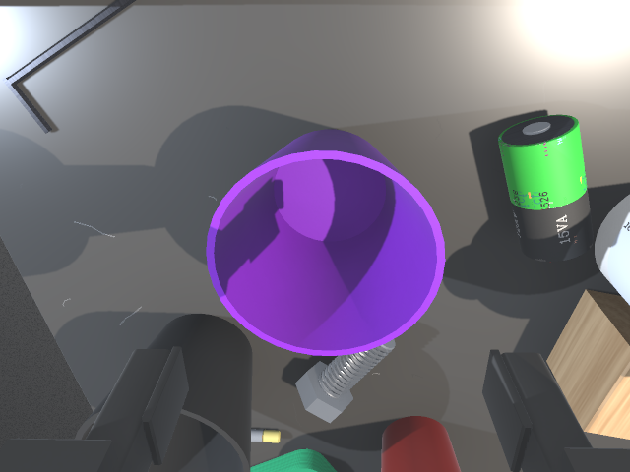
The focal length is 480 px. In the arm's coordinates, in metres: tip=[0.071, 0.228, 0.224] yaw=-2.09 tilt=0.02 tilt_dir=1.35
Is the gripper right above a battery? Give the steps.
Battery: pixel (547, 187)
Spot straight below the gripper: (339, 177)
Error right in the image ~ 0.091 m
Error up in the image ~ 0.006 m (measured parallel to the ground, though from here the point appears below the landing spot)
Image right, in the arm's axes = (cos(yaw), sin(yaw)) = (cos(-2.09), sin(-2.09)) = (-0.496, -0.868)
Image up, in the arm's axes = (-sin(yaw), cos(yaw)) = (0.868, -0.496)
Move = error right * image right + error up * image up = 0.091 * (-0.496, -0.868) + 0.006 * (0.868, -0.496) = (-0.040, -0.082) m
Target = tip + move = (0.071, 0.228) + (-0.040, -0.082) = (0.031, 0.146) m
Length of the move = sqrt((-0.040)**2 + (-0.082)**2) = 0.091 m
Lined up (within 0.02 m)? 0.091 >= 0.02, so no
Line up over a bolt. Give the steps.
Bolt: pixel (337, 380)
Spot straight below the gripper: (339, 177)
Error right in the image ~ 0.000 m
Error up in the image ~ -0.120 m
Image right, in the arm's axes = (cos(yaw), sin(yaw)) = (cos(-2.09), sin(-2.09)) = (-0.496, -0.868)
Image up, in the arm's axes = (-sin(yaw), cos(yaw)) = (0.868, -0.496)
Move = error right * image right + error up * image up = 0.000 * (-0.496, -0.868) + (-0.120) * (0.868, -0.496) = (-0.104, 0.060) m
Target = tip + move = (0.071, 0.228) + (-0.104, 0.060) = (-0.033, 0.288) m
Length of the move = sqrt((-0.104)**2 + 0.060**2) = 0.120 m
Lined up already (within 0.02 m)? 0.120 >= 0.02, so no
